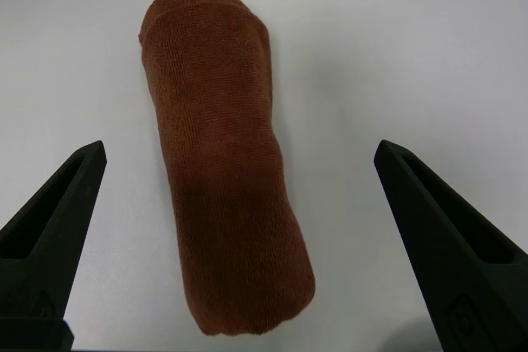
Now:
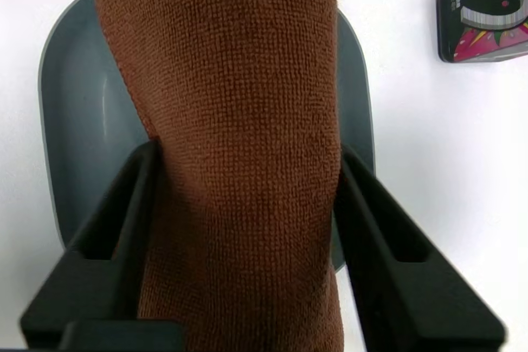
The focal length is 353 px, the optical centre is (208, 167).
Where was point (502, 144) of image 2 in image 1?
out of view
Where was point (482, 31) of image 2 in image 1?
out of view
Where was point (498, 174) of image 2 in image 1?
out of view
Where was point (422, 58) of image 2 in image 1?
out of view
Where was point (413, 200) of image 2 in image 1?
out of view
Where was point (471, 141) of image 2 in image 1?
out of view
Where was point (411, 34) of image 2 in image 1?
out of view
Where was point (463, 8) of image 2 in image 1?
out of view
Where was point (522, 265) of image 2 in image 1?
out of view
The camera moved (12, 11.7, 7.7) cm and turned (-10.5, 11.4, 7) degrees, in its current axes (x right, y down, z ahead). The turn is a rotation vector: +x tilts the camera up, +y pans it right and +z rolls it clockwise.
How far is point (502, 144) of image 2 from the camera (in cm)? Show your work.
In image 1: out of view, so can't triangulate
Depth by eye ≈ 21.7 cm
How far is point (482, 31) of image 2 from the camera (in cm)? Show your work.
In image 1: out of view, so can't triangulate
Depth by eye ≈ 17.5 cm
